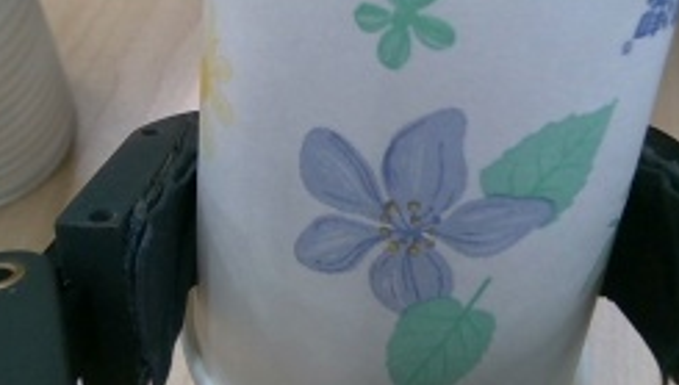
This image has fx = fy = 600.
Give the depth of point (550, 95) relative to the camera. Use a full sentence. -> Point (550, 95) is at a depth of 61 millimetres.
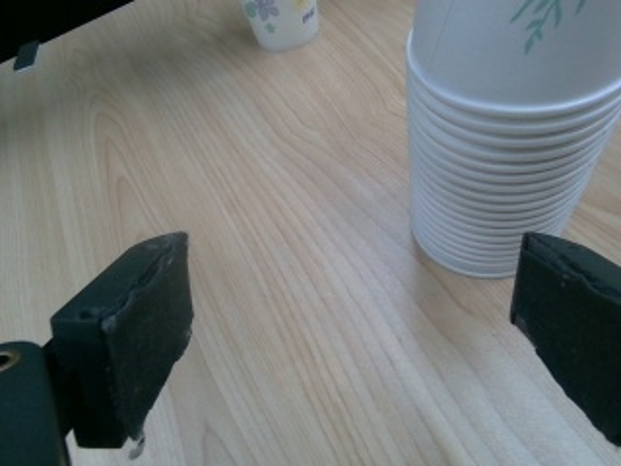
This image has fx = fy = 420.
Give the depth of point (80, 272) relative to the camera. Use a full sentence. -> Point (80, 272) is at a depth of 251 millimetres.
